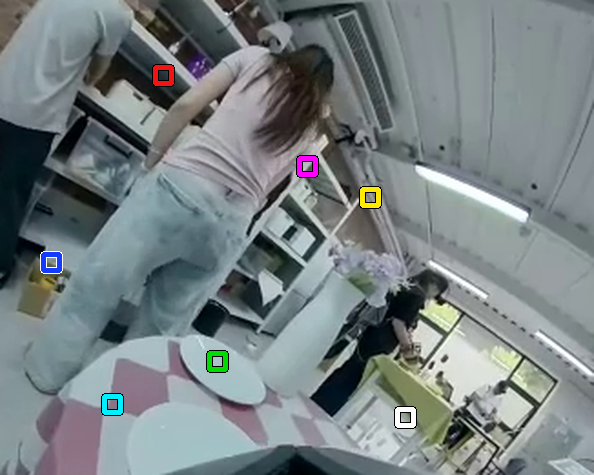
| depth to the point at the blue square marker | 1.21 m |
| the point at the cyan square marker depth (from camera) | 0.18 m |
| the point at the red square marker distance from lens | 1.72 m |
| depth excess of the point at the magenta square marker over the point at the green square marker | 2.11 m |
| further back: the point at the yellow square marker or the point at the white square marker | the point at the yellow square marker |
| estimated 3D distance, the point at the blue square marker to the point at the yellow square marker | 3.92 m |
